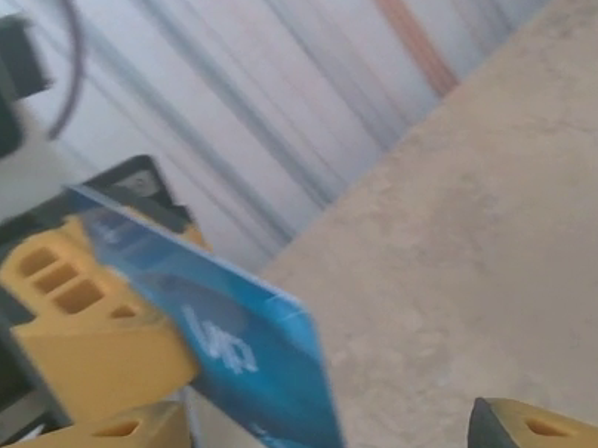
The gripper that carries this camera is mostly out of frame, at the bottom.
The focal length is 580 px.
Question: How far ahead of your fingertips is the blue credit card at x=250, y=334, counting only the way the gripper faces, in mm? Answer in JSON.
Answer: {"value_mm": 13}

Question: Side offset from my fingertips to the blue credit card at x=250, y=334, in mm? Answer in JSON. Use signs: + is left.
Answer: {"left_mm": 14}

